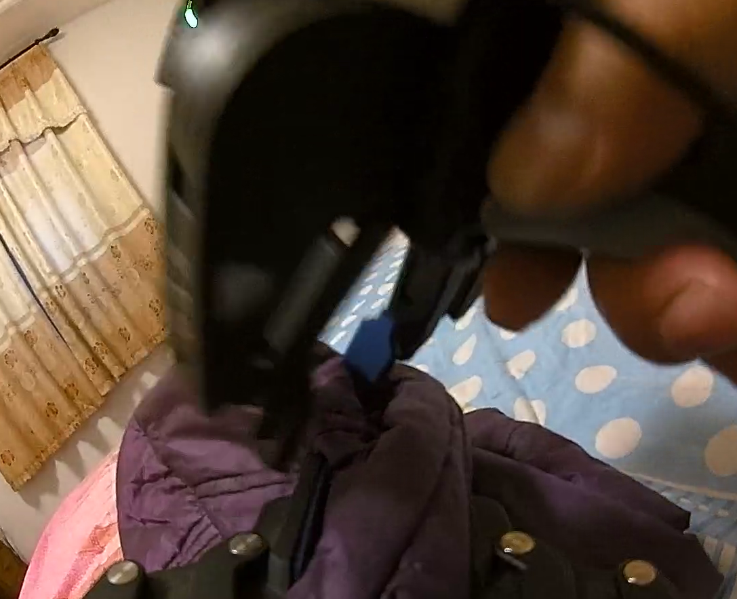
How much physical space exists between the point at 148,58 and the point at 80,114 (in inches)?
16.59

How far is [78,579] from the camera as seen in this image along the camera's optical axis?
1.005 feet

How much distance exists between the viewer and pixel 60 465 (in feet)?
4.447

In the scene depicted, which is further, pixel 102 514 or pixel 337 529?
pixel 102 514

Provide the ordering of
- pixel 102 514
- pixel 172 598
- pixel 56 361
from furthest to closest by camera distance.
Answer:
pixel 56 361, pixel 102 514, pixel 172 598

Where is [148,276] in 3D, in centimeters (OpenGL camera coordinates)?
(-93.2, 12.5, -162.1)

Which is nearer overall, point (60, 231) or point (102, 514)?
point (102, 514)

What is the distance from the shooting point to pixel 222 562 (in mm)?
66

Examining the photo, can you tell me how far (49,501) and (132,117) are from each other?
177.1 centimetres

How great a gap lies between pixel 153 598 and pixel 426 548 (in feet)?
0.180

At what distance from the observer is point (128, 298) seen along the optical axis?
5.144 ft

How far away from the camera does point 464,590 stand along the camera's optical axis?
62 mm

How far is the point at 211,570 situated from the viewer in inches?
2.47

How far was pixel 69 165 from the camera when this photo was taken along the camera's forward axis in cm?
149.2

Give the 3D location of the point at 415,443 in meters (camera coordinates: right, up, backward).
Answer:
(0.011, -0.033, -0.093)

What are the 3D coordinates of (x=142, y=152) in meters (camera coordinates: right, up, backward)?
(-1.027, 0.706, -1.651)

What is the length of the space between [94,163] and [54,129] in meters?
0.318

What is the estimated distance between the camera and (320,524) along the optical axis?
7.9 centimetres

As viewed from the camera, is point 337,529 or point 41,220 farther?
point 41,220

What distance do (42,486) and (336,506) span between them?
6.604 ft

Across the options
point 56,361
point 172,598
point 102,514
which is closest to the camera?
point 172,598

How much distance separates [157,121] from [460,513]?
2095 mm

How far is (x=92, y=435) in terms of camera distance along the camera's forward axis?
1452 millimetres
